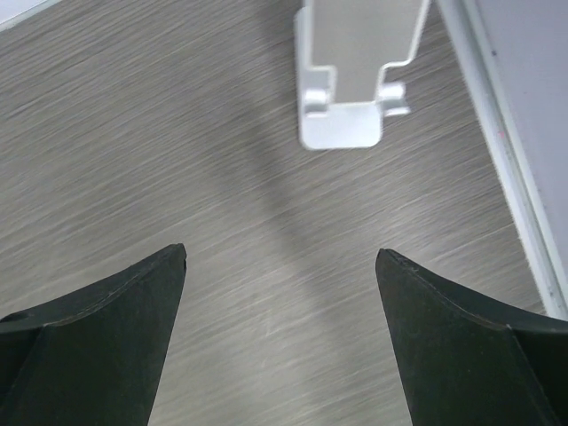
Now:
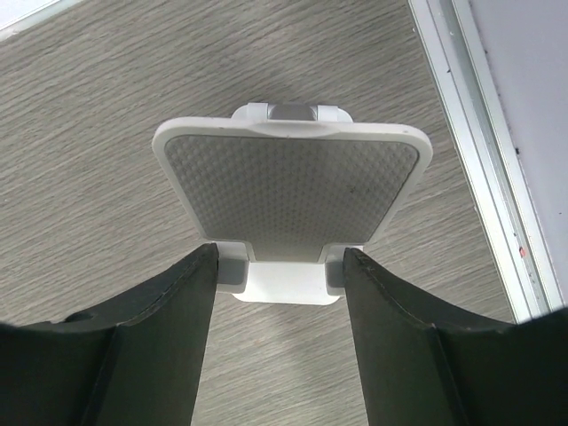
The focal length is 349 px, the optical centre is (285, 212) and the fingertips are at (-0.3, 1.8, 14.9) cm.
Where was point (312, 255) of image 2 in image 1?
[368, 94]
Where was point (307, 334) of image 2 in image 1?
[348, 176]
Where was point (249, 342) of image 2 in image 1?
[306, 184]
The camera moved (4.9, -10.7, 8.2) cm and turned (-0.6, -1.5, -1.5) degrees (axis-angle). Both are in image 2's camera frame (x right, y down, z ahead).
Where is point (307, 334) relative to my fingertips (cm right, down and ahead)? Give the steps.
Match in image 1: (348, 176)
Lens distortion: small
Without the rotation = (348, 176) rotated by (0.6, 1.5, 1.5) degrees = (359, 174)
Disparity in y = 174 − 334 = -160 px
Pixels from centre = 174 − 212 = -38 px
Depth = (focal length × move down − pixels from centre × move ahead) / disparity = (349 × (-10.7) − (-38) × 8.2) / (-160) = (-3734.3 − (-311.6)) / (-160) = -3422.7 / (-160) = 21.4 cm
Right of the camera = (x − centre x) × depth / focal length = (307 − 285) × 21.4 / 349 = 1.3 cm
Down from the camera = (y − centre y) × depth / focal length = (334 − 212) × 21.4 / 349 = 7.5 cm
From the fingertips = (right, down, depth) − fingertips = (1.3, 7.5, 21.4) − (-0.3, 1.8, 14.9) = (1.6, 5.7, 6.5) cm
Between the fingers? no
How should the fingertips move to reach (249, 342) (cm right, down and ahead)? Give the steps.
Match in image 1: (306, 184)
Lens distortion: small
Without the rotation = (306, 184) rotated by (0.6, 1.5, 1.5) degrees = (316, 181)
Disparity in y = 181 − 342 = -161 px
Pixels from centre = 181 − 212 = -31 px
Depth = (focal length × move down − pixels from centre × move ahead) / disparity = (349 × (-10.7) − (-31) × 8.2) / (-161) = (-3734.3 − (-254.2)) / (-161) = -3480.1 / (-161) = 21.6 cm
Right of the camera = (x − centre x) × depth / focal length = (249 − 285) × 21.6 / 349 = -2.2 cm
Down from the camera = (y − centre y) × depth / focal length = (342 − 212) × 21.6 / 349 = 8.0 cm
From the fingertips = (right, down, depth) − fingertips = (-2.2, 8.0, 21.6) − (-0.3, 1.8, 14.9) = (-1.9, 6.2, 6.7) cm
Between the fingers? no
